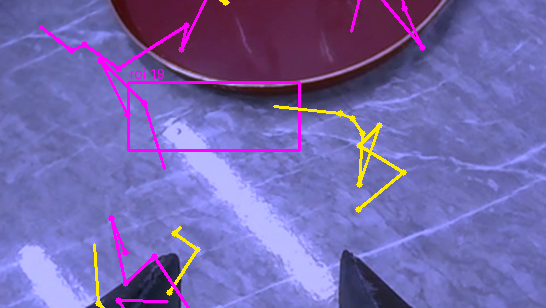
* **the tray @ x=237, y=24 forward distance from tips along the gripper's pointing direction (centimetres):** 32.4
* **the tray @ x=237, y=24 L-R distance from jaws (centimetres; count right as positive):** -2.9
